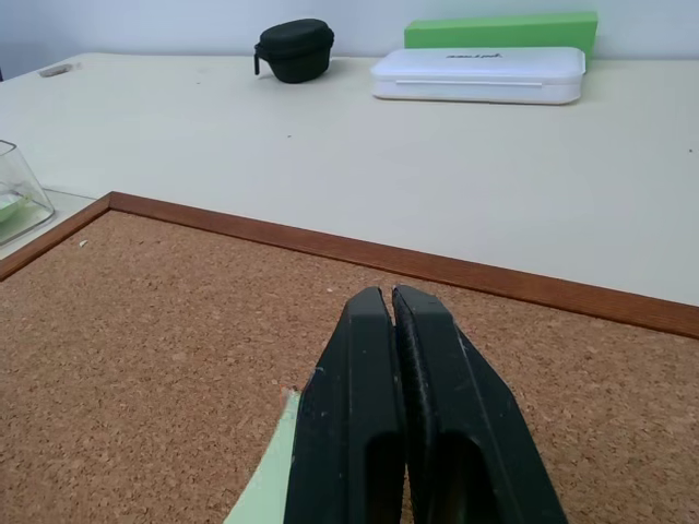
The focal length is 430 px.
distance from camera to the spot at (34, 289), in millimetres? ~237 millimetres
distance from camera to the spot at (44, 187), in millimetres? ~333 millimetres
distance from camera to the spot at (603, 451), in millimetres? ~134 millimetres
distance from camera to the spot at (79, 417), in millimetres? ~166 millimetres
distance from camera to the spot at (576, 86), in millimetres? ~336 millimetres
